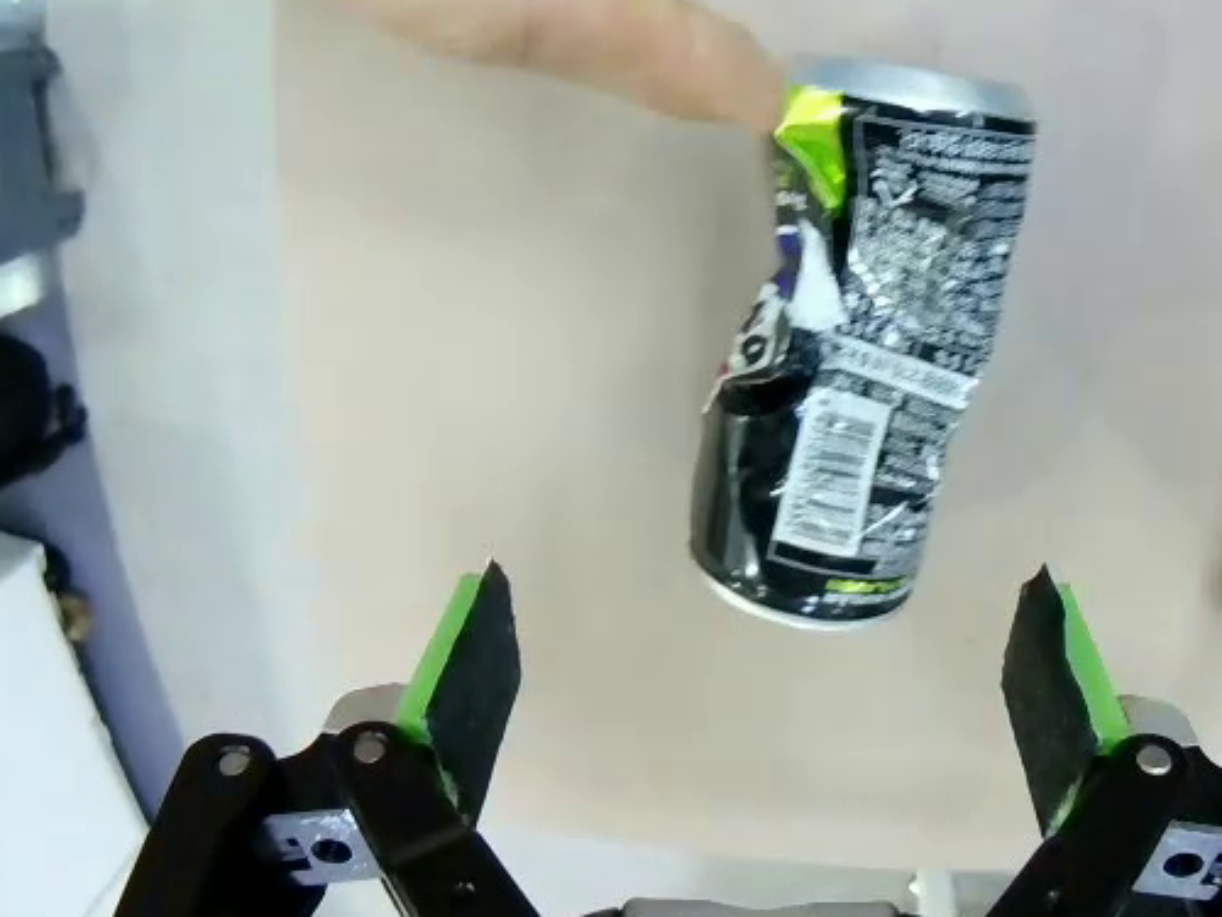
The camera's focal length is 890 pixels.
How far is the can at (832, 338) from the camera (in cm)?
17.5
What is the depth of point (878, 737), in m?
0.244
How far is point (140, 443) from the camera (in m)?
1.314
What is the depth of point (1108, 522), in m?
0.213
